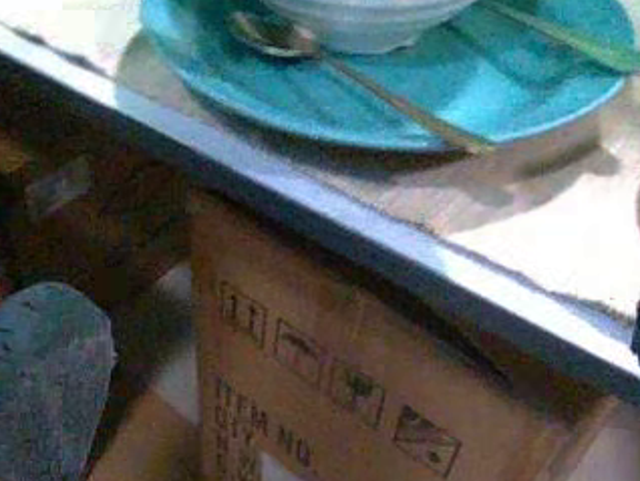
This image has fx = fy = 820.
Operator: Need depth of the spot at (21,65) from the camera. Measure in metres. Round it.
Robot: ~0.41 metres.
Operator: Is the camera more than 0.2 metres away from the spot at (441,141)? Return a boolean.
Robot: True
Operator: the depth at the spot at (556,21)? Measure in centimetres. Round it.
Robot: ~41 centimetres.
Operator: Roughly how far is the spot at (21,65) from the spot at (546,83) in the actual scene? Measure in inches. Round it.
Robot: ~10 inches.
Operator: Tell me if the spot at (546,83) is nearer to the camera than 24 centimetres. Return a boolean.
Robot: False
